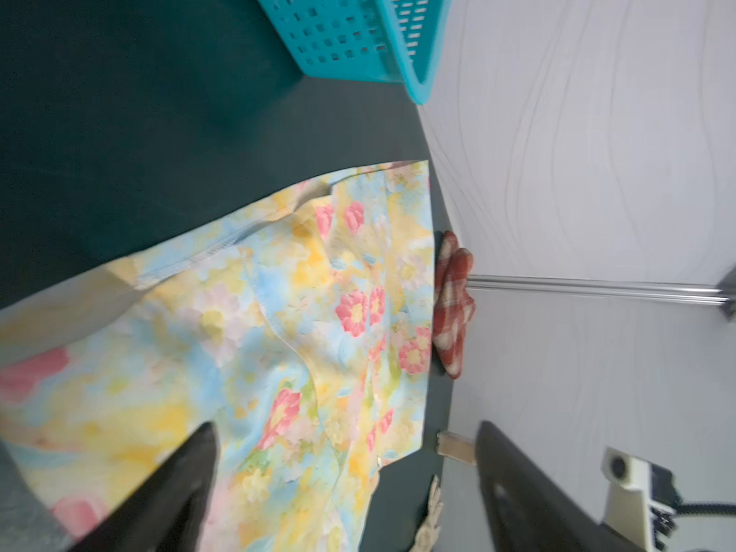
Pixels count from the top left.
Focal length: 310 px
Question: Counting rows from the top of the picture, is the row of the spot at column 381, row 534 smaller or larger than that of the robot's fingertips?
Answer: Larger

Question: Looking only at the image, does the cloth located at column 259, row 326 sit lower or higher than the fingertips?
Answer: Higher

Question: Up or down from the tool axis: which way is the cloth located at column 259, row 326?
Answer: Down

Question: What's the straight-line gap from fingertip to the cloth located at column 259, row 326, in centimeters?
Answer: Approximately 14.5 centimeters

